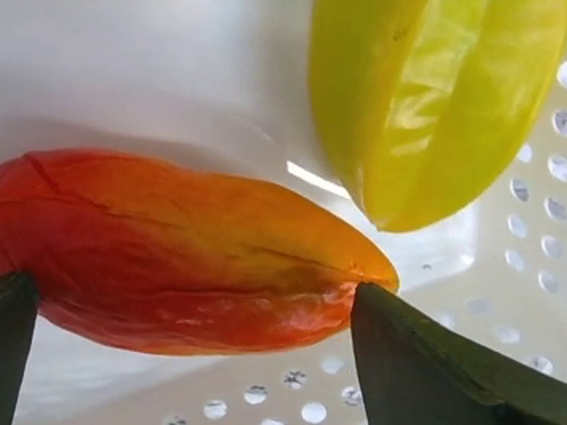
Prompt: For this image, determine the depth of pixel (488, 237). Give it in cm. Number only.
Response: 24.4

Prompt: Depth comparison between pixel (551, 128) and pixel (26, 77): which is farther?
Response: pixel (551, 128)

Prompt: Looking at this photo, what's the depth of pixel (441, 311) in cm? Number only.
Response: 24.5

Prompt: How far is it from pixel (158, 300) over to pixel (441, 311) in cm? Number only.
Response: 13.8

Prompt: Tell me the distance from the viewpoint to pixel (429, 70). Give it in cm. Number only.
Response: 15.1

Prompt: Distance of pixel (158, 300) from the lens in cm? Number only.
Response: 14.0

